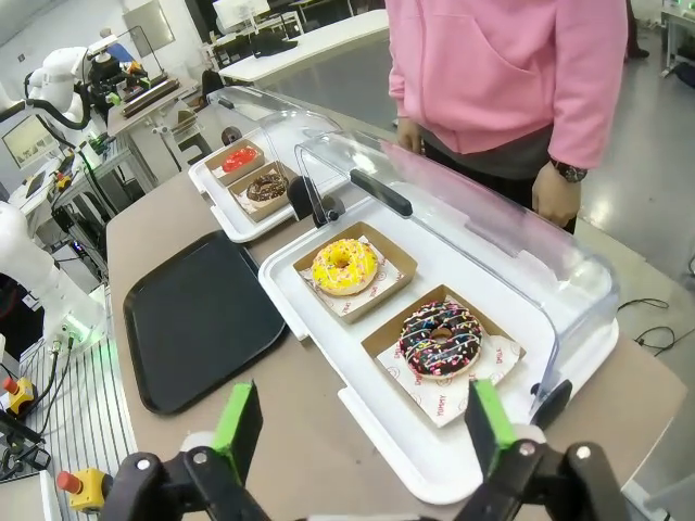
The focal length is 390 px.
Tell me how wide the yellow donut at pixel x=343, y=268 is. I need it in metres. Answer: 0.093 m
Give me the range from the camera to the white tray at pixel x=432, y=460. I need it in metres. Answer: 0.359 m
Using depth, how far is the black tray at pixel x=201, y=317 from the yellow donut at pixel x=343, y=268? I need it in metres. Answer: 0.255 m
